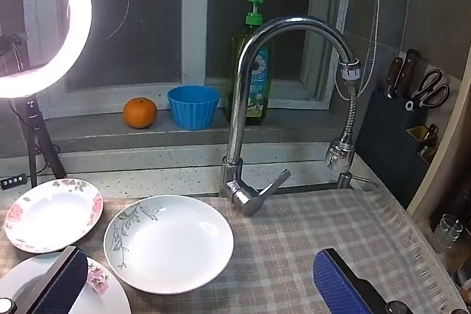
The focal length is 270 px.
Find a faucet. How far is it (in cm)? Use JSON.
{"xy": [247, 200], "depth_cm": 41.5}
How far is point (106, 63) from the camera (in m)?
0.577
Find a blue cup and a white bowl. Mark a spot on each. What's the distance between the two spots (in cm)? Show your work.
Blue cup: pixel (196, 114), depth ~ 53.6 cm
White bowl: pixel (165, 243), depth ~ 38.8 cm
Difference across the image ~ 22.8 cm
Depth difference = 53.6 - 38.8 = 14.8 cm
Distance = sqrt(difference across the image**2 + depth difference**2) = sqrt(22.8**2 + 14.8**2) = 27.2 cm
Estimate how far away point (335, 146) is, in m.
0.413
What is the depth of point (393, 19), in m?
0.431
